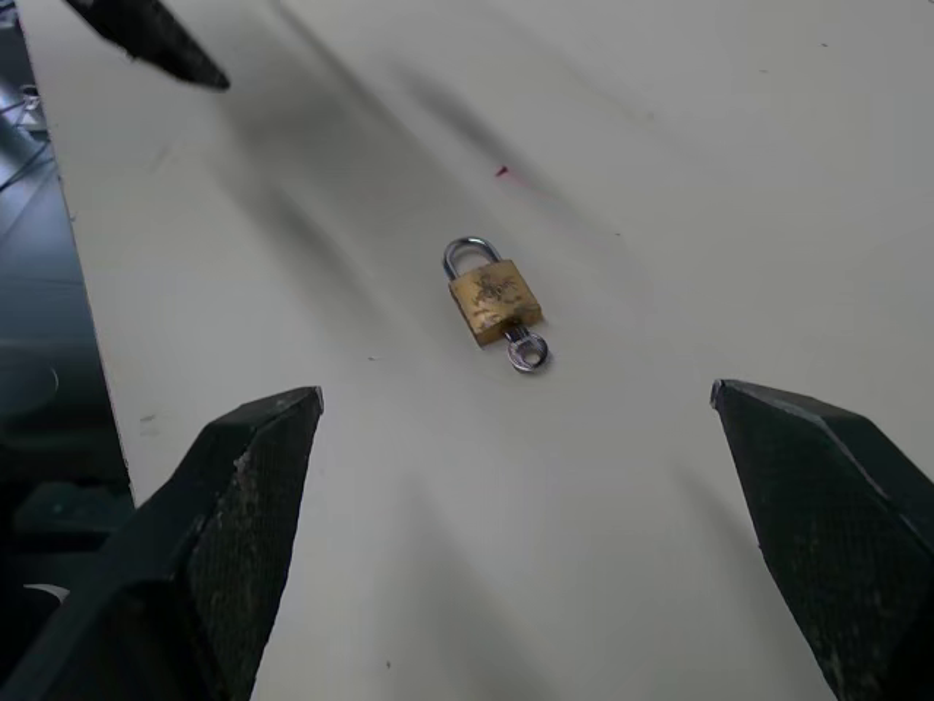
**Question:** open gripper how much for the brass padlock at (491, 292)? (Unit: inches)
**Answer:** 0.9in.

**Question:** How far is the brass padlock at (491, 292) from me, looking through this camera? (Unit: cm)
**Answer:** 18.3cm.

